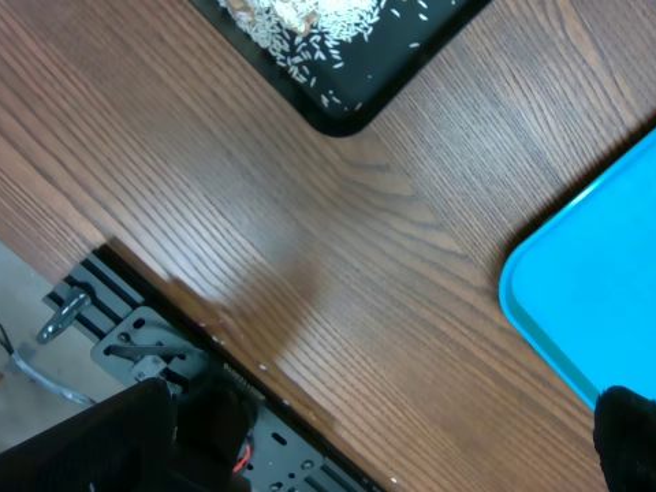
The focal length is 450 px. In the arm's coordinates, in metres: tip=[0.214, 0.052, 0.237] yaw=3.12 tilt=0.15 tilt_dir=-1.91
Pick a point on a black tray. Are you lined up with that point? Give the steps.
Black tray: pixel (338, 125)
Going straight down, the gripper lands at: (371, 188)
Offset right in the picture ≈ -0.024 m
Offset up in the picture ≈ 0.046 m
Picture right, in the arm's axes = (cos(yaw), sin(yaw)) = (cos(3.12), sin(3.12)) = (-1.000, 0.022)
Picture up, in the arm's axes = (-sin(yaw), cos(yaw)) = (-0.022, -1.000)
Move = offset right × picture right + offset up × picture up = -0.024 × (-1.000, 0.022) + 0.046 × (-0.022, -1.000) = (0.023, -0.047) m
New position = tip + move = (0.214, 0.052) + (0.023, -0.047) = (0.237, 0.005) m
Distance to move = √(0.023² + (-0.047)²) = 0.052 m
Lined up (within 0.02 m)? 0.052 ≥ 0.02, so no
